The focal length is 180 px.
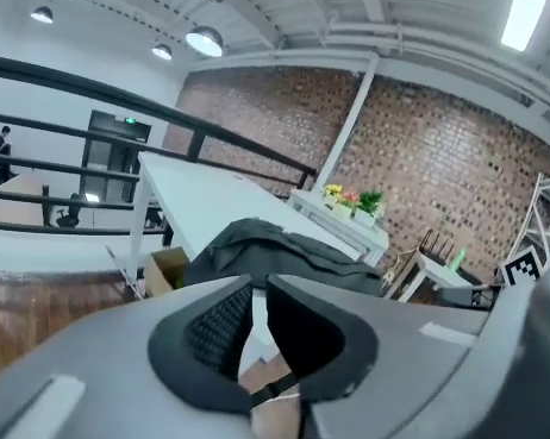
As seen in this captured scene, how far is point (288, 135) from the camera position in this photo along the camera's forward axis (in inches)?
94.35

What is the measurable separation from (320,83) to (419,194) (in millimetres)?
1897

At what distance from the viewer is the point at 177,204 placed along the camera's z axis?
41.0cm

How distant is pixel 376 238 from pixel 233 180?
100.4cm

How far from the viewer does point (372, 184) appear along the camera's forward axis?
182.5cm

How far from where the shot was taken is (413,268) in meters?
1.587

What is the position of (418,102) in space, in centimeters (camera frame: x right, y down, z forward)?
(159.9, -118.5, 141.7)

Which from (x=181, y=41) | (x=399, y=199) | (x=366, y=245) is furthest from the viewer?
(x=181, y=41)

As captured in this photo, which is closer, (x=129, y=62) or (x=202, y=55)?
(x=129, y=62)

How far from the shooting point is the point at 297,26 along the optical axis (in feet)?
6.048

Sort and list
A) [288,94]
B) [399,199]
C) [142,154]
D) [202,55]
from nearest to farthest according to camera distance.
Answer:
[142,154] → [399,199] → [288,94] → [202,55]

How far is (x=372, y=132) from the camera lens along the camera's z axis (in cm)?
176.2

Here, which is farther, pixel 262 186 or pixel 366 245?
pixel 262 186

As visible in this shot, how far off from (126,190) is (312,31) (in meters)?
6.297

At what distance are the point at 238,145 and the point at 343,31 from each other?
2.067 metres

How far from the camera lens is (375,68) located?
4.887 feet

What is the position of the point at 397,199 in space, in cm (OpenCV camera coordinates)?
(127.3, -17.4, 169.0)

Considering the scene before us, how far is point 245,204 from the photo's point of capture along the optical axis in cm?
64.6

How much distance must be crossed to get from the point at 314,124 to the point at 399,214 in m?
1.512

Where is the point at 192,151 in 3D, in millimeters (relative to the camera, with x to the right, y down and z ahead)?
(-484, -389, 929)

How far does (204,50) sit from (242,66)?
1.633 metres

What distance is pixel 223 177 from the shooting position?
824mm
